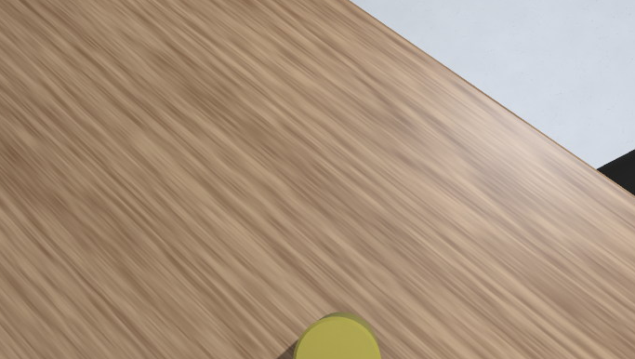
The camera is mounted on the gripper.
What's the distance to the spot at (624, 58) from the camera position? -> 987 mm
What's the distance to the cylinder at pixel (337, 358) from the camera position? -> 199 mm
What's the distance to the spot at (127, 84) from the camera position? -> 290 mm
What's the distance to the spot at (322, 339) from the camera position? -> 201 mm
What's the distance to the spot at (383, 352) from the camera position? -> 240 mm
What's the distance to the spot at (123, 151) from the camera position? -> 280 mm
